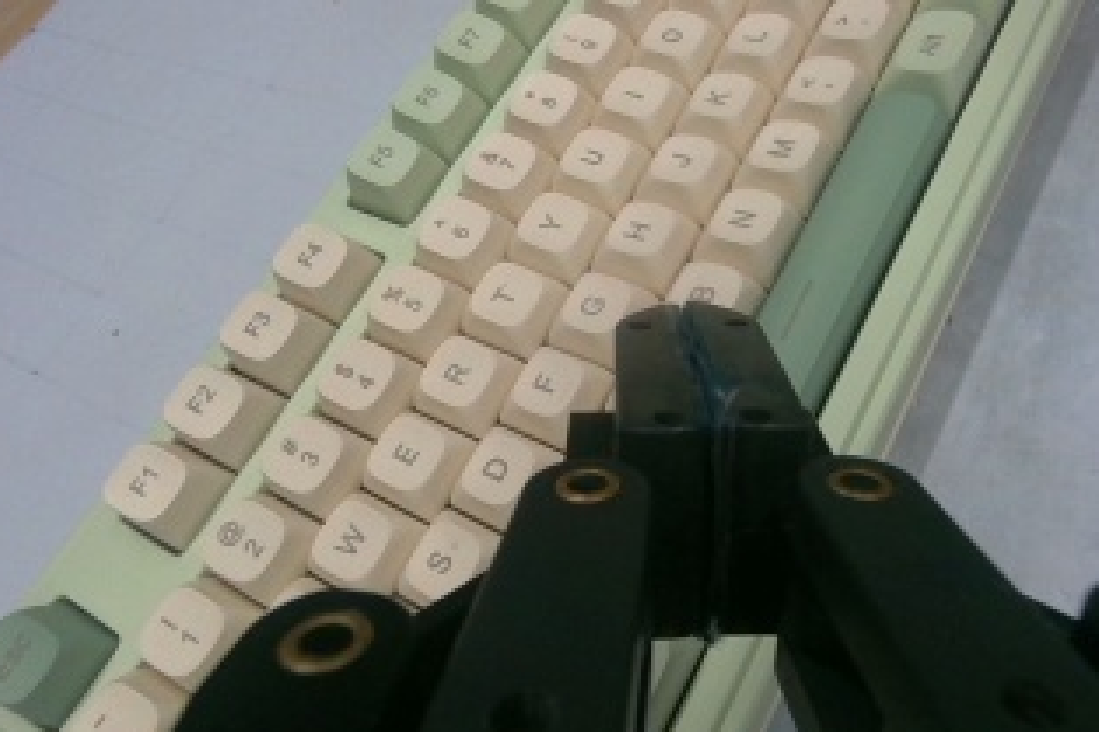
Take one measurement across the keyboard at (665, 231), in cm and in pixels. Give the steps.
Physical span ≈ 22.0 cm
Endpoints: (105, 485), (1056, 56)
Span in pixels = √((1056 − 105)² + (485 − 56)²) = 1043 px
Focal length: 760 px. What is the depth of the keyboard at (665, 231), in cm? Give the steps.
Distance from the camera = focal length × physical span ÷ span in pixels = 760 × 22.0 ÷ 1043 = 16.0 cm
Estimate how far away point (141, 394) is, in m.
0.215
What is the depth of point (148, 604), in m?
0.149
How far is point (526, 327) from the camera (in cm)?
15.3
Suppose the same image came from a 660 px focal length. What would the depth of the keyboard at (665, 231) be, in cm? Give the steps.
Distance from the camera = focal length × physical span ÷ span in pixels = 660 × 22.0 ÷ 1043 = 13.9 cm
